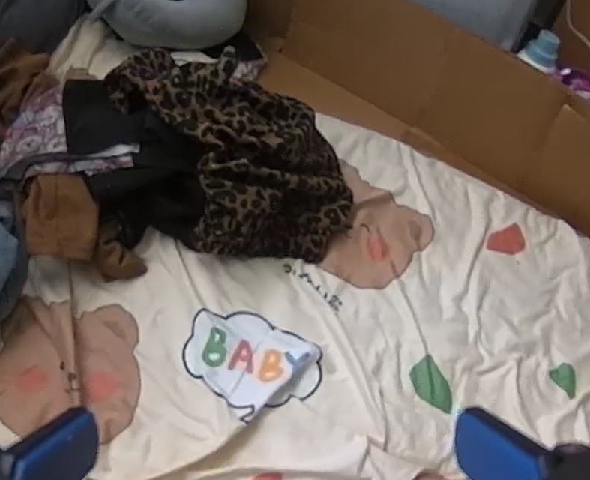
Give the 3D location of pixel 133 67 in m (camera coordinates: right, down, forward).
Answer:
(-0.198, -0.215, 0.651)

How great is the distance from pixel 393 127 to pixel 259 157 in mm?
327

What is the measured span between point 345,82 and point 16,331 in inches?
24.97

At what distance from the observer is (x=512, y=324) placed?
0.70 m

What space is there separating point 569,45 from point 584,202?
0.33 metres

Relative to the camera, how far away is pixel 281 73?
3.000 ft

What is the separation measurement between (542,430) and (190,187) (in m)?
0.52

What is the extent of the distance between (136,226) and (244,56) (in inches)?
15.43

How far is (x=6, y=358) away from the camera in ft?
1.79

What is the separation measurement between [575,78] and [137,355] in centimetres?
73.6

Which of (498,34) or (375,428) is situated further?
(498,34)

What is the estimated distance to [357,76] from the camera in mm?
881

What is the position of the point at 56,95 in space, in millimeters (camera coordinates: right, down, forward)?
(-300, -186, 649)

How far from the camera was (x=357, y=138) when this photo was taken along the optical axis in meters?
0.84

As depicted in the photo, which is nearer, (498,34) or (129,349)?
(129,349)

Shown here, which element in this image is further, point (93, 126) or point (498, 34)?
point (498, 34)

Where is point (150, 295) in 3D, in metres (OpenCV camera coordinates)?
(-0.166, 0.063, 0.629)

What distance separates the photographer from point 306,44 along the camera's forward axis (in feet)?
2.95

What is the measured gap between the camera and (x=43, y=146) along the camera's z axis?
1.958ft

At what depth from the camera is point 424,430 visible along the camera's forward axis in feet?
1.97

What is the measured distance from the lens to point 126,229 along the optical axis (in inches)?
25.39
